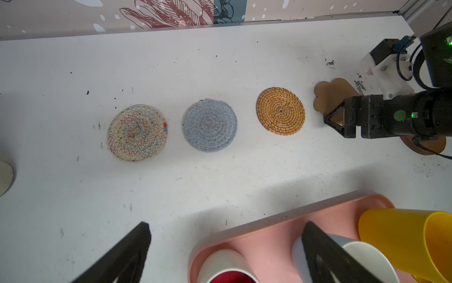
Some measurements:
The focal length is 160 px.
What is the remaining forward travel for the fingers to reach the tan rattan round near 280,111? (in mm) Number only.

267

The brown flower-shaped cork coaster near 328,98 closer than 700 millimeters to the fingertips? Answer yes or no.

yes

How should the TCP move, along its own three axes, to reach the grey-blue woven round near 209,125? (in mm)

left 29; down 31; forward 227

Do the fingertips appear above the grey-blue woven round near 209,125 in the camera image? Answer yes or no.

no

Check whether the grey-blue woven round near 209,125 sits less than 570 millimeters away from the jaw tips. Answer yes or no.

yes

